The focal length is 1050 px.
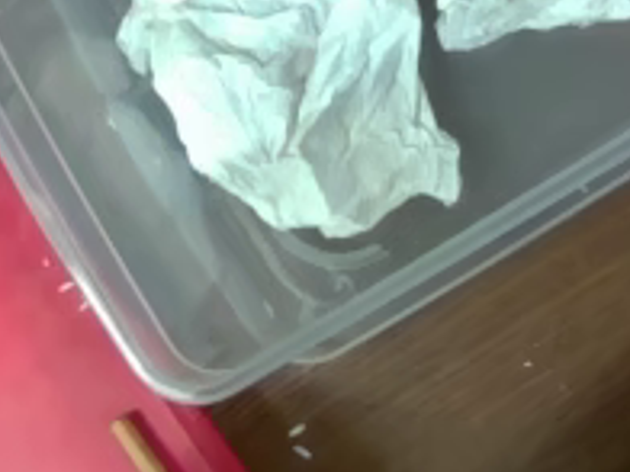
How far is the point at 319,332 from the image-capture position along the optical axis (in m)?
0.337

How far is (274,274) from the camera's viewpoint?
354 mm

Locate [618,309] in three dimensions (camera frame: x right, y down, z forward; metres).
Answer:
(0.094, 0.023, 0.327)

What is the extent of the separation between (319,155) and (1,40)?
4.10 inches

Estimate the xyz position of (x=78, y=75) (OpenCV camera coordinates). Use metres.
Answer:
(-0.082, -0.056, 0.361)

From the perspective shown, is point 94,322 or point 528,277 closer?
point 528,277

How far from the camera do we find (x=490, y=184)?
333 millimetres

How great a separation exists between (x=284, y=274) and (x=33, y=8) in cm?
12.0

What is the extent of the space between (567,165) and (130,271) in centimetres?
14.0

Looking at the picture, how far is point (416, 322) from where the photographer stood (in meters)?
0.346

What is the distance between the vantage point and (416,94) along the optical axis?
12.89 inches

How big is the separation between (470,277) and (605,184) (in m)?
0.052

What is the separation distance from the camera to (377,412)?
1.149 feet

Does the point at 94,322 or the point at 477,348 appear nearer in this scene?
the point at 477,348

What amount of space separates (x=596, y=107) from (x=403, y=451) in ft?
0.418

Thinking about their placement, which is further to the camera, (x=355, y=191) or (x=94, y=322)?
(x=94, y=322)

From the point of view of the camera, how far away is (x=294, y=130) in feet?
1.087

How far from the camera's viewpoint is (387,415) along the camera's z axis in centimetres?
34.9

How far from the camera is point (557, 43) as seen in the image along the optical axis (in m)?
0.324

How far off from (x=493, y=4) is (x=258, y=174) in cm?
9.2

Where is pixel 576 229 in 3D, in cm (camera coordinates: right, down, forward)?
(8.2, -0.2, 33.0)
